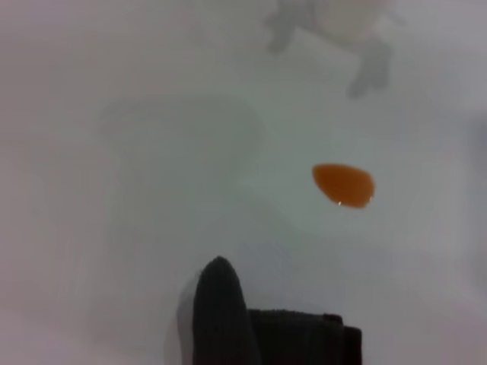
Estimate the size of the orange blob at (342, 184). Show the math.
True size ≈ 3.9 cm
Edge pixels: (315, 179), (373, 191)
Size in the image = √((373 - 315)² + (191 - 179)²) = 59 px
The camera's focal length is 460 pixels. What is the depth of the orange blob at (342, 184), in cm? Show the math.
Depth = focal length × true size / size in the image = 460 × 3.9 / 59 = 30.4 cm
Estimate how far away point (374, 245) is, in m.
0.279
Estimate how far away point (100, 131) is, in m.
0.285
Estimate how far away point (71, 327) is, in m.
0.220
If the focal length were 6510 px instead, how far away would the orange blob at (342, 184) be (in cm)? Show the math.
Depth = focal length × true size / size in the image = 6510 × 3.9 / 59 = 430.3 cm
